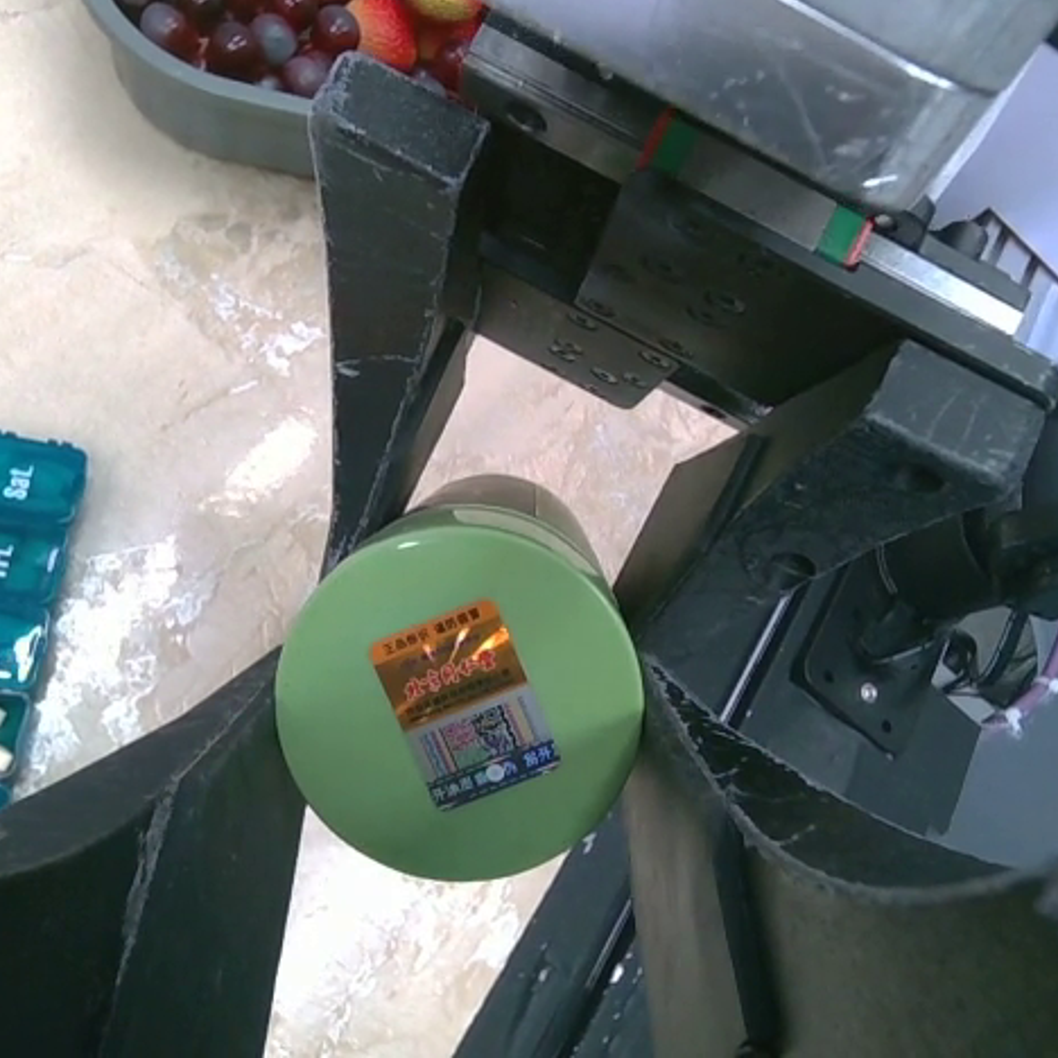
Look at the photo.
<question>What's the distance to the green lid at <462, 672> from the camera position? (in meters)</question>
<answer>0.116 m</answer>
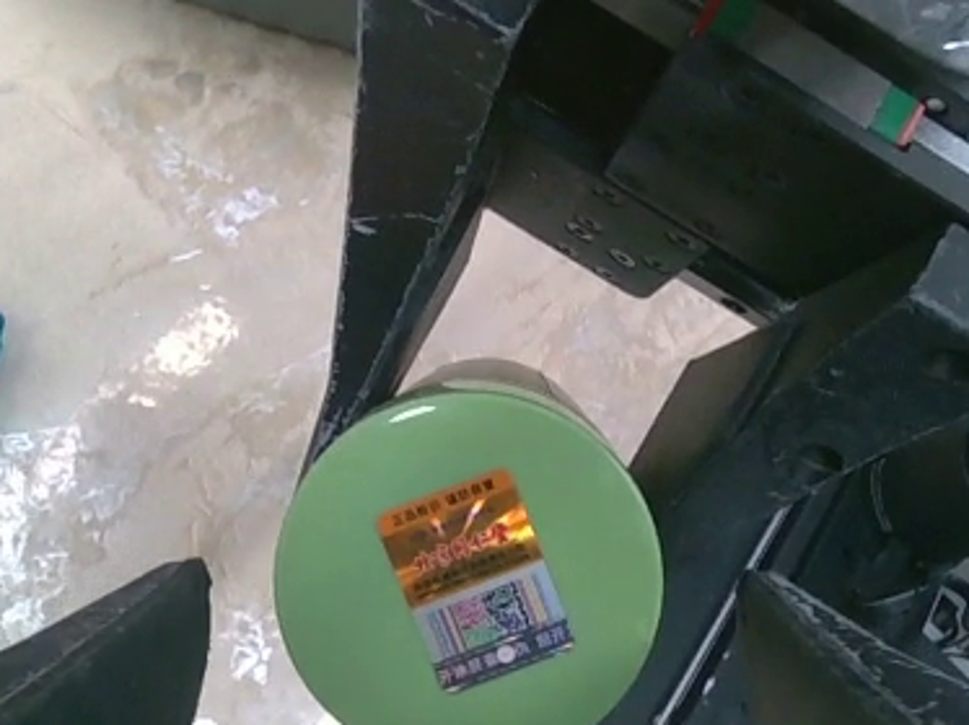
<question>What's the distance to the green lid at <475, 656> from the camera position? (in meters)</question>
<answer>0.128 m</answer>
